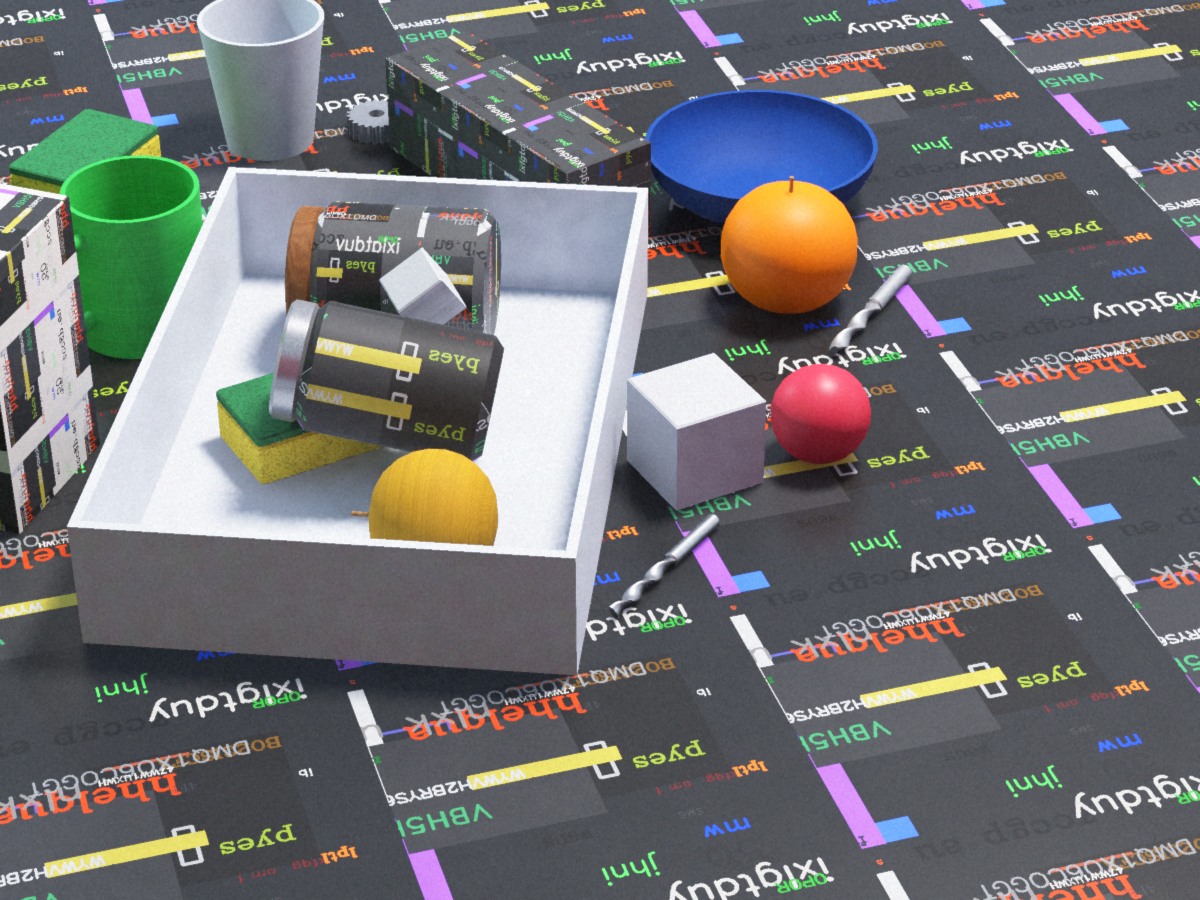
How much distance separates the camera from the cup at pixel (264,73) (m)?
Roughly 1.87 m
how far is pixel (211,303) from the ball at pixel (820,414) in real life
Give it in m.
Roughly 0.38 m
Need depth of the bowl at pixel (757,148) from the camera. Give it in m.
Roughly 1.91 m
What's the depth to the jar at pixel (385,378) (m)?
Roughly 1.54 m
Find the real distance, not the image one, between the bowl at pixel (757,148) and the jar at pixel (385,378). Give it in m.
Roughly 0.46 m
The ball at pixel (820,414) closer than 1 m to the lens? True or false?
False
